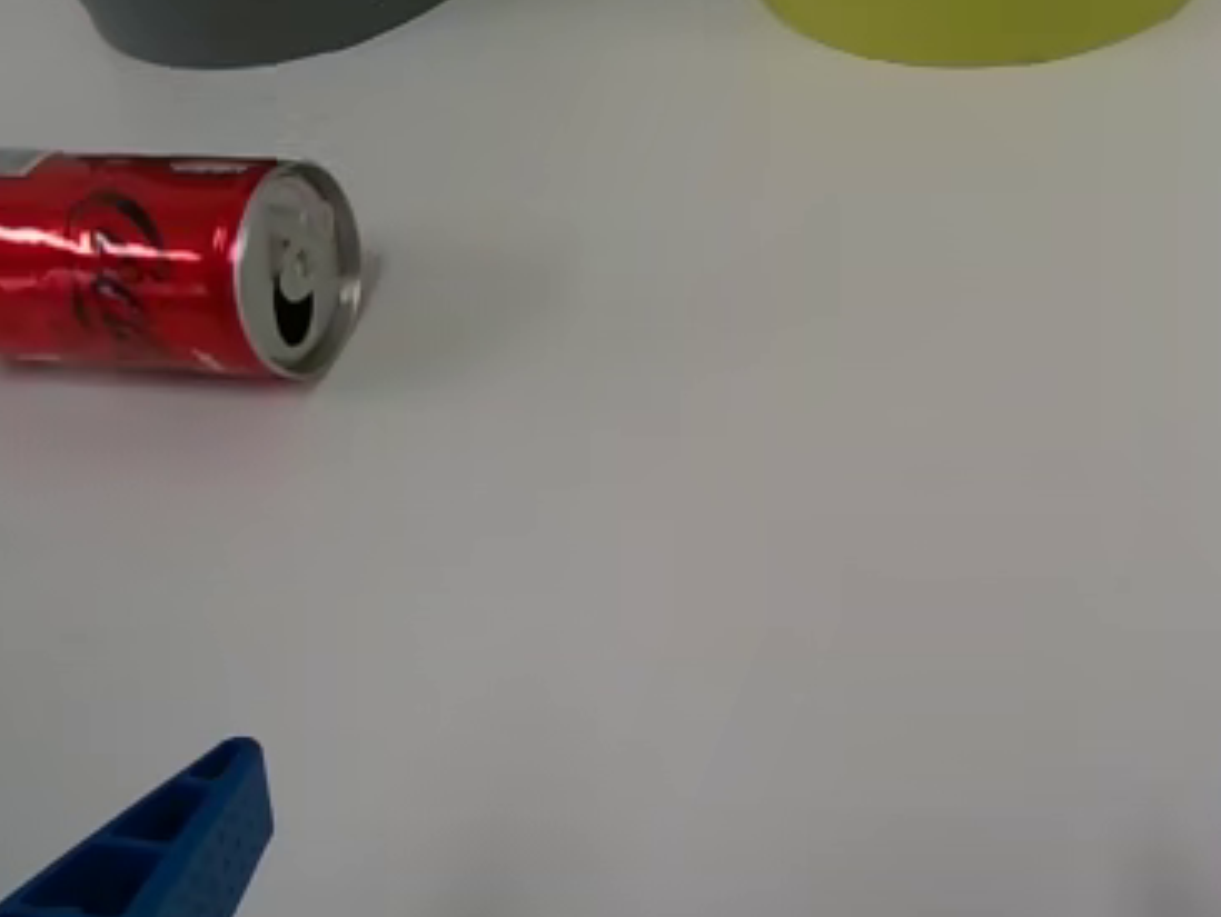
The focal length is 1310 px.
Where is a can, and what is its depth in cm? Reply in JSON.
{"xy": [151, 261], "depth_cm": 29.5}
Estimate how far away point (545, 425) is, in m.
0.307
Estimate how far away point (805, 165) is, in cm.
36.6
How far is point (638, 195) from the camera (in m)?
0.365
